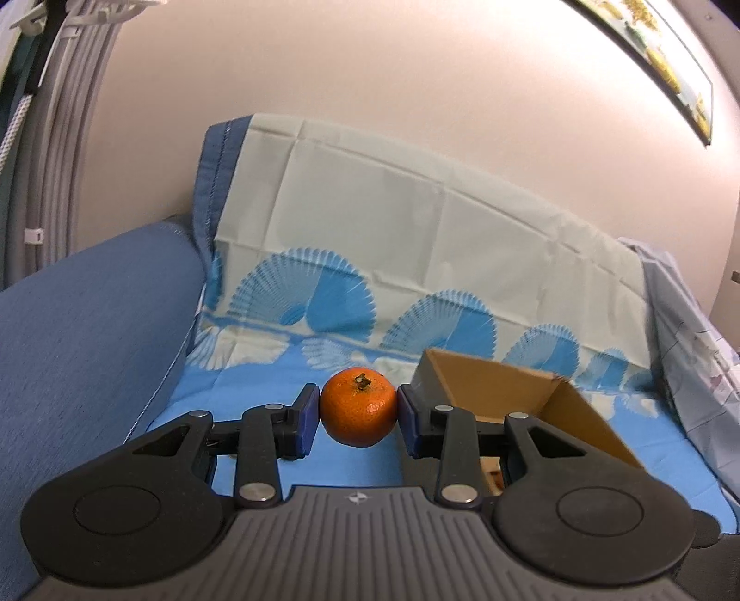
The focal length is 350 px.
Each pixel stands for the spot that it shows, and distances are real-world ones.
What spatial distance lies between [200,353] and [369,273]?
33.8 cm

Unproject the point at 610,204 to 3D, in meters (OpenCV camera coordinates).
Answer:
(0.828, -0.348, 0.877)

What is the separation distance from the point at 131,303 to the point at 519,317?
29.55 inches

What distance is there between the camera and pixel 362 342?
670 millimetres

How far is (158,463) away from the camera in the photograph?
0.063 meters

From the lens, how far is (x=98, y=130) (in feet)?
1.985

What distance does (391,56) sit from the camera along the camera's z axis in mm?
663

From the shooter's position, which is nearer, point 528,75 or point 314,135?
point 314,135

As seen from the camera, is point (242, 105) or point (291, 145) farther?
point (242, 105)

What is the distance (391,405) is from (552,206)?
79.2cm

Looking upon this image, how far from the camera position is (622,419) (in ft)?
2.287

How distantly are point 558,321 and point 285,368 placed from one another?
0.660 m

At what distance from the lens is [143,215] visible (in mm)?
715

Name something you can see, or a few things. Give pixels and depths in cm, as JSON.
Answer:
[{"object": "blue patterned sheet", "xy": [258, 388], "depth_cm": 48.3}, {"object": "open cardboard box", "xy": [523, 393], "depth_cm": 52.7}]

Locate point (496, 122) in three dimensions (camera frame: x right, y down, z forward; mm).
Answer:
(358, -490, 753)

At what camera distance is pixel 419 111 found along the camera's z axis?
28.45 inches

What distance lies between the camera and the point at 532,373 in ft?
1.681

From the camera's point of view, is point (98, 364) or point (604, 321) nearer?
point (98, 364)
